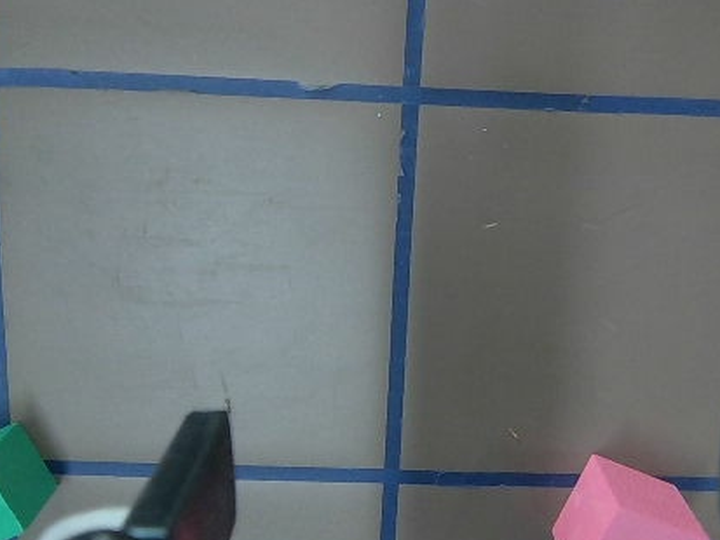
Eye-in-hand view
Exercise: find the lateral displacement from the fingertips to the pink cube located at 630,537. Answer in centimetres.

right by 10.1

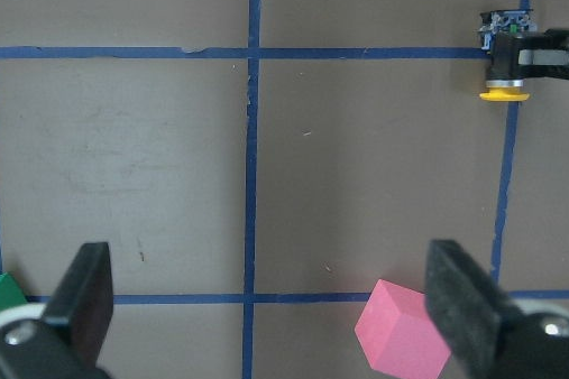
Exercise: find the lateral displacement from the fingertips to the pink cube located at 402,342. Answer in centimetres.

right by 13.0

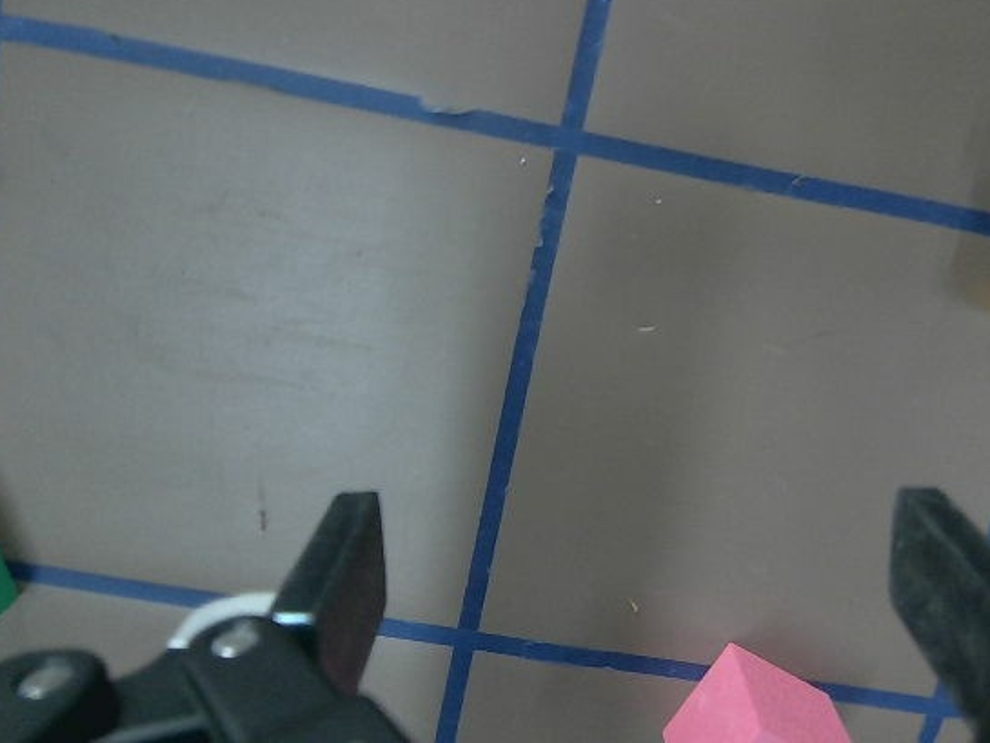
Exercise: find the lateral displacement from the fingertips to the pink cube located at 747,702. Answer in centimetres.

right by 6.0

